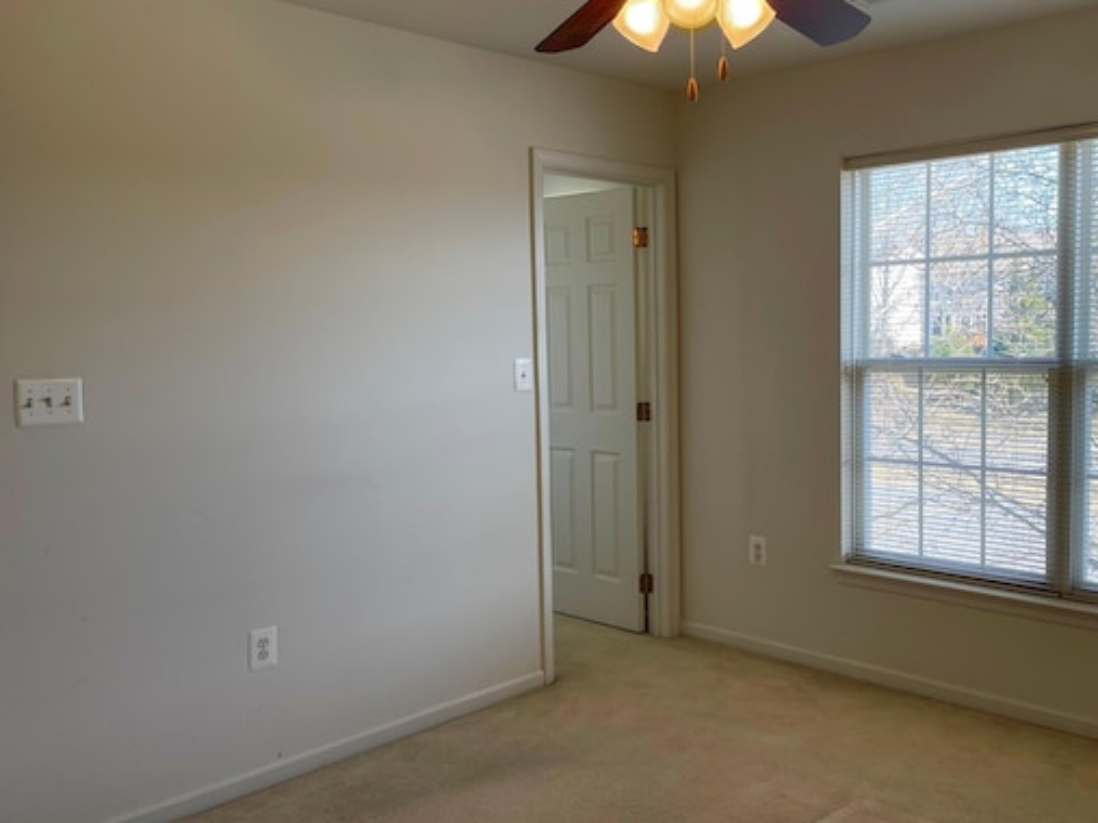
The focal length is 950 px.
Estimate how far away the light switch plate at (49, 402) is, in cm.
242.8
